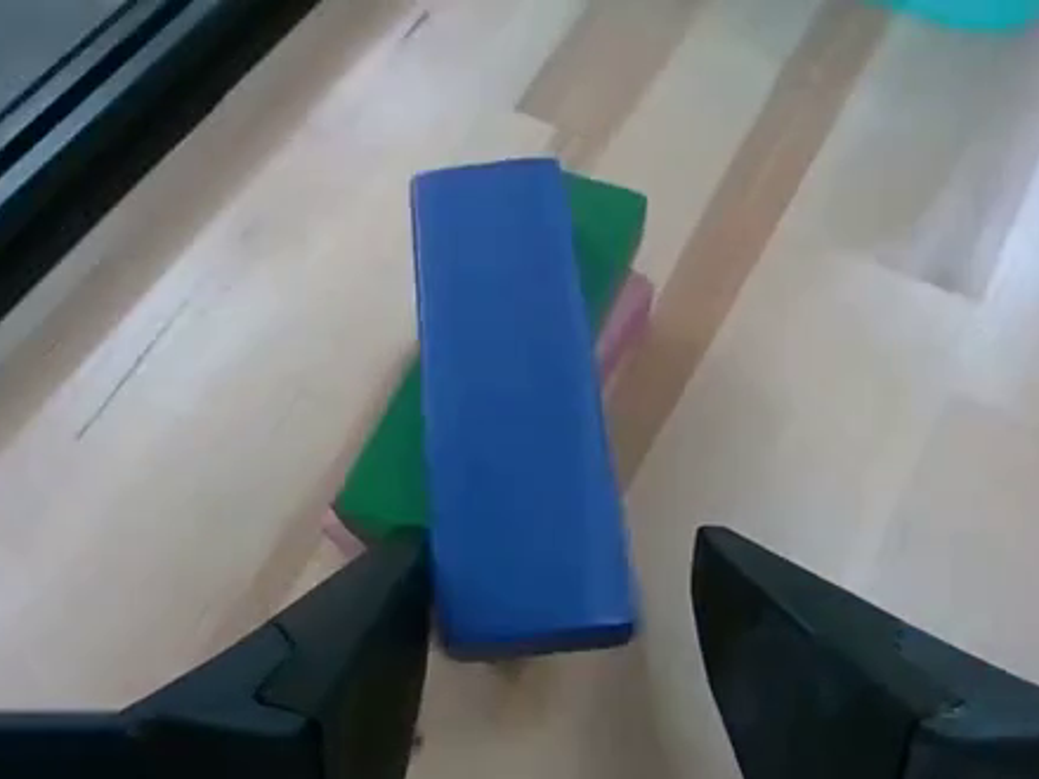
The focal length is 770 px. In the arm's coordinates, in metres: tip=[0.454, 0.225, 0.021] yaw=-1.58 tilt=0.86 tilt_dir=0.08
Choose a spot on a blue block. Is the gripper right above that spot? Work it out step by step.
Blue block: pixel (530, 534)
Where the gripper would land: (571, 564)
Gap right in the picture ≈ -0.004 m
Gap up in the picture ≈ -0.004 m
Picture right, in the arm's axes = (cos(yaw), sin(yaw)) = (cos(-1.58), sin(-1.58)) = (-0.009, -1.000)
Picture up, in the arm's axes = (-sin(yaw), cos(yaw)) = (1.000, -0.009)
Move = gap right × picture right + gap up × picture up = -0.004 × (-0.009, -1.000) + (-0.004) × (1.000, -0.009) = (-0.004, 0.004) m
New position = tip + move = (0.454, 0.225) + (-0.004, 0.004) = (0.450, 0.229) m
Distance to move = √((-0.004)² + 0.004²) = 0.006 m
Lined up (within 0.02 m)? 0.006 < 0.02, so yes
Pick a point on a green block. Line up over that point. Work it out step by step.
Green block: pixel (383, 496)
Where the gripper would land: (571, 564)
Gap right in the picture ≈ -0.025 m
Gap up in the picture ≈ 0.007 m
Picture right, in the arm's axes = (cos(yaw), sin(yaw)) = (cos(-1.58), sin(-1.58)) = (-0.009, -1.000)
Picture up, in the arm's axes = (-sin(yaw), cos(yaw)) = (1.000, -0.009)
Move = gap right × picture right + gap up × picture up = -0.025 × (-0.009, -1.000) + 0.007 × (1.000, -0.009) = (0.007, 0.025) m
New position = tip + move = (0.454, 0.225) + (0.007, 0.025) = (0.461, 0.250) m
Distance to move = √(0.007² + 0.025²) = 0.026 m
Lined up to begin with (within 0.02 m)? 0.026 ≥ 0.02, so no
